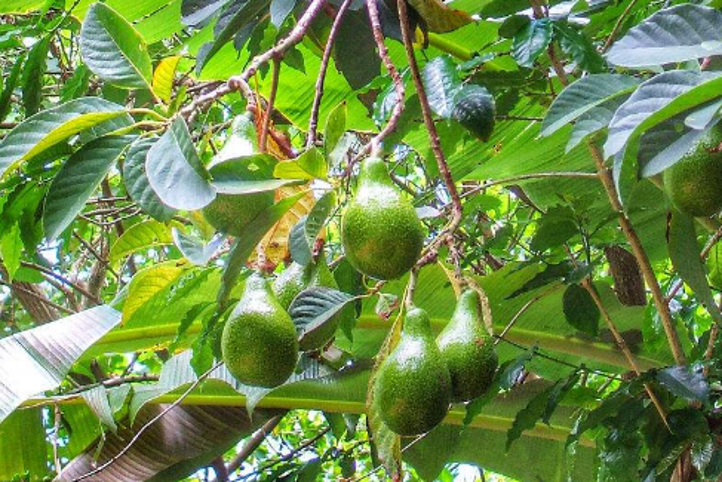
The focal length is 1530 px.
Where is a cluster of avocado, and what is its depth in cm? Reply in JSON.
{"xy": [435, 368], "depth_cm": 159.9}
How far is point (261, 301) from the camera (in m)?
1.61
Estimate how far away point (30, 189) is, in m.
1.87
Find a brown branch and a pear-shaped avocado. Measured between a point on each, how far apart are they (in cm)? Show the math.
Brown branch: pixel (426, 107), depth ≈ 154.5 cm
Pear-shaped avocado: pixel (414, 380), depth ≈ 158.2 cm
Offset in the image plane ≈ 28.1 cm
Depth offset = 158.2 - 154.5 = 3.7 cm
Distance = √(offset in the image plane² + depth offset²) = √(28.1² + 3.7²) = 28.3 cm
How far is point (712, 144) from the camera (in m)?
1.67
